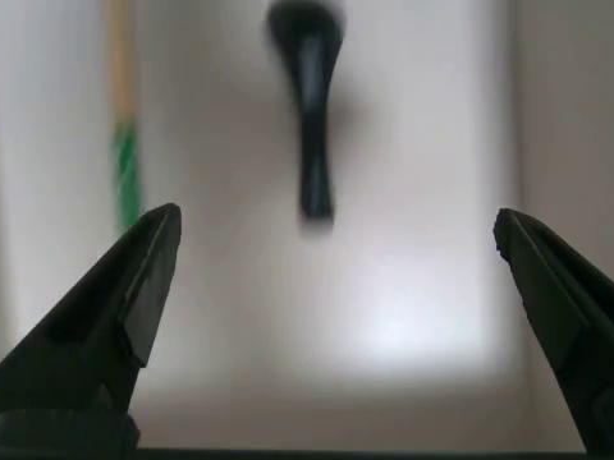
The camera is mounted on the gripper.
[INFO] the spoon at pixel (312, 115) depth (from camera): 255 millimeters
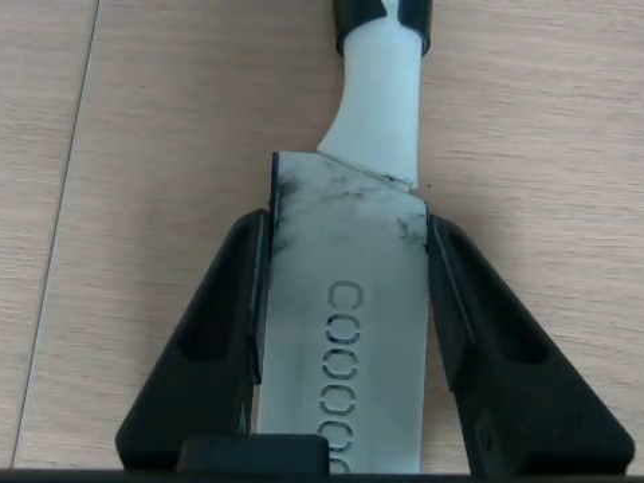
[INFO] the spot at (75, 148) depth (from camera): 124 millimeters
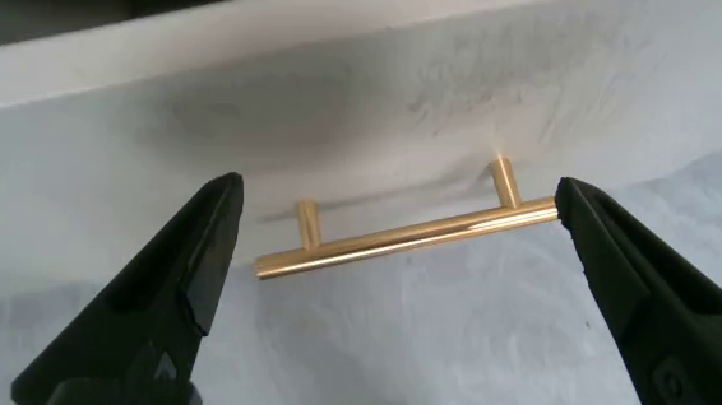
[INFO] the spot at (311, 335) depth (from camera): 614 millimeters
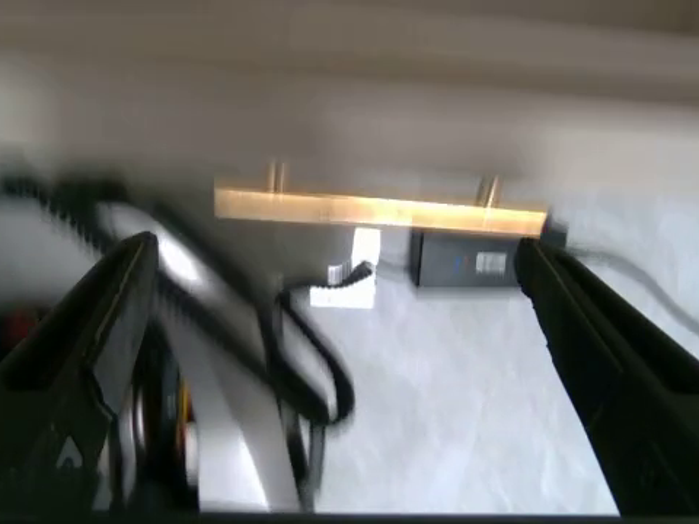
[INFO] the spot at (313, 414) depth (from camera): 547 millimeters
